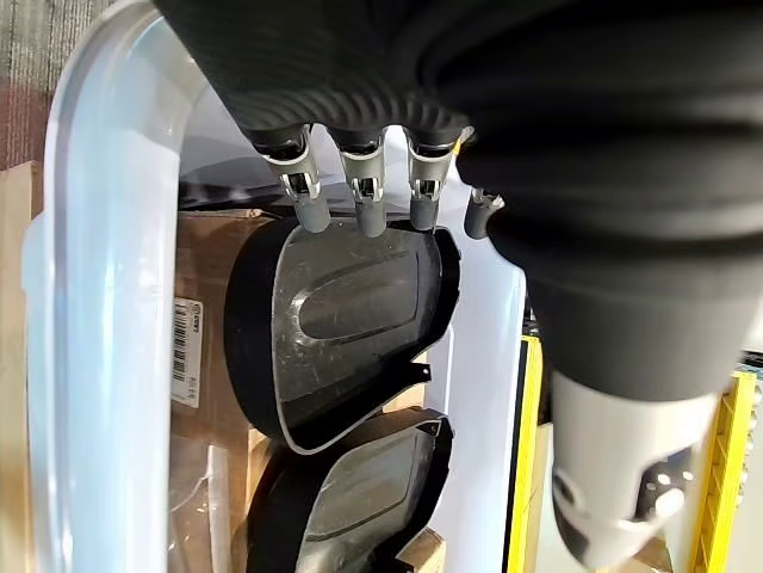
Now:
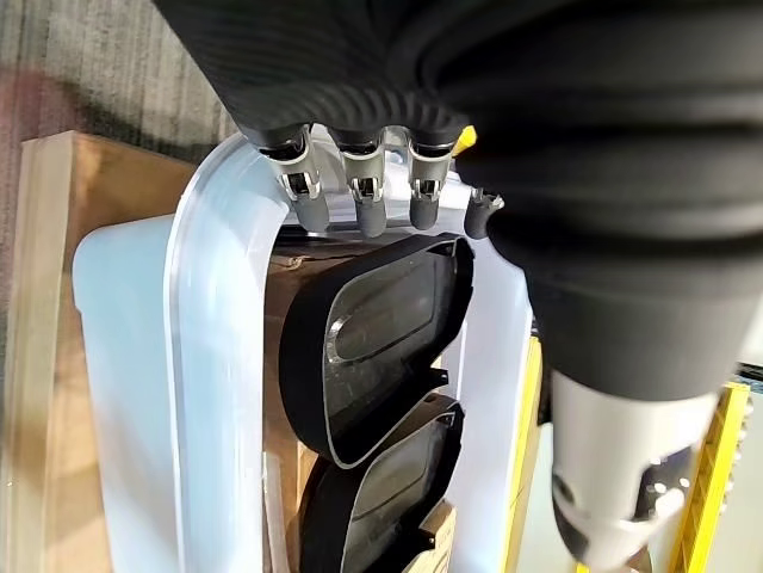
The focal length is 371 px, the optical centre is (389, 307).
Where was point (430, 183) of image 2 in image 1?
on the gripper
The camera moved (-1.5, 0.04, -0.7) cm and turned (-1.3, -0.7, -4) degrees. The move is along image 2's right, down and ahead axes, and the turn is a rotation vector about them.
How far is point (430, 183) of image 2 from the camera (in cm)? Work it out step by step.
In image 1: it moves with the camera, so can't triangulate
Depth by eye ~ 15.2 cm
